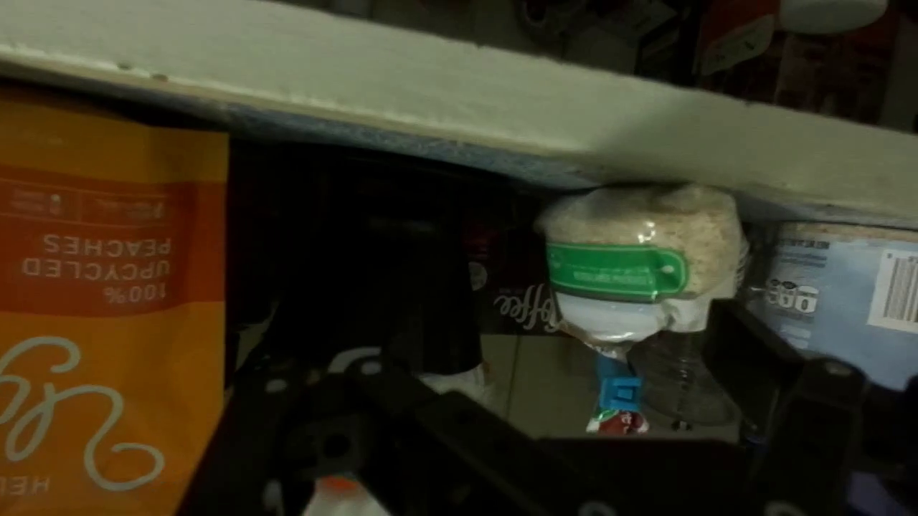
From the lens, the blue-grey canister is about 0.226 m away.
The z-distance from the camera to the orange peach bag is 0.165 m.
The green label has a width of 0.020 m.
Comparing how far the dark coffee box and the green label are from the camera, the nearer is the green label.
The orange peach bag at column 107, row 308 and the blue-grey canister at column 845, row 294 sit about 0.282 m from each other.
